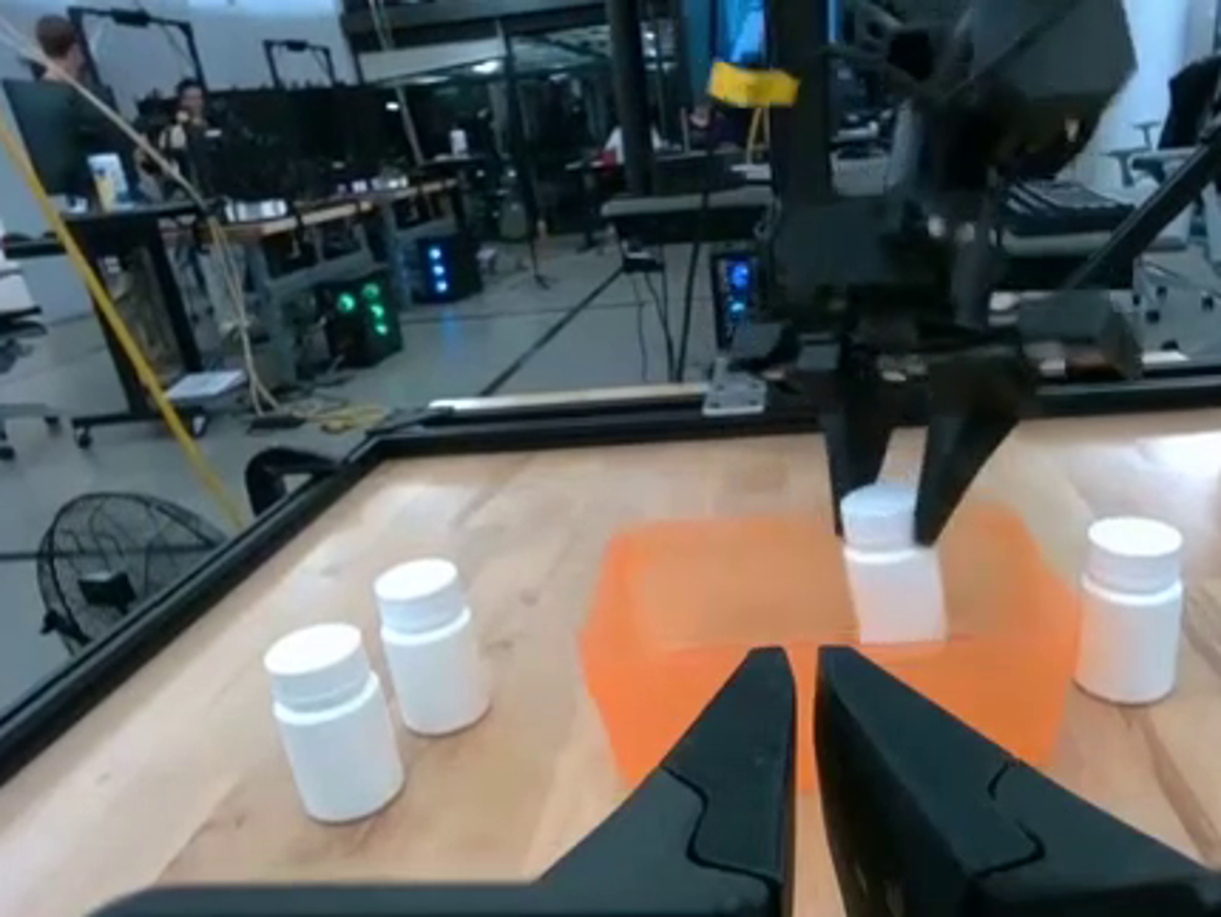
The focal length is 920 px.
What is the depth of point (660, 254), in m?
1.442
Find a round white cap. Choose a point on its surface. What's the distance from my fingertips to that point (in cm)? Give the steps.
Where the fingertips would meet: at (794, 675), depth ≈ 11.0 cm
Round white cap: at (421, 594), depth ≈ 39.1 cm
Ahead = object depth − fingertip depth = 39.1 − 11.0 = 28.1 cm
Right of the fingertips ≈ -13.2 cm
Down from the fingertips ≈ 1.5 cm
Straight-line distance = √(ahead² + right² + down²) = √(28.1² + (-13.2)² + 1.5²) = 31.1 cm
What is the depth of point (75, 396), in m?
4.115
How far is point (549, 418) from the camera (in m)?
0.796
